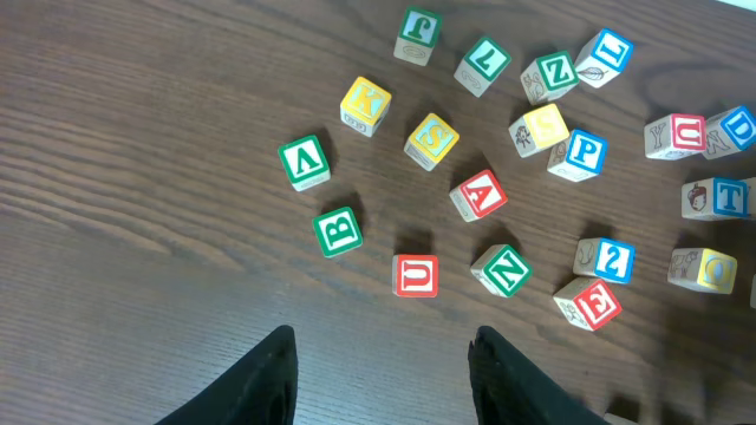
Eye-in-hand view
The span of the yellow block at x=545, y=122 from edge to edge is 1.1 inches.
From the viewpoint of this photo, the pale block at x=676, y=133 is 12.3 inches away.
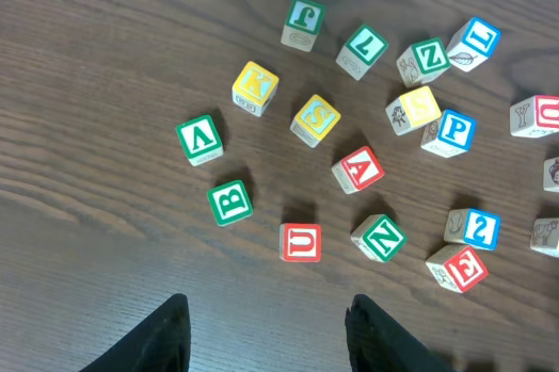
From the viewpoint of this photo, the cube at x=255, y=86 is 11.5 inches away.
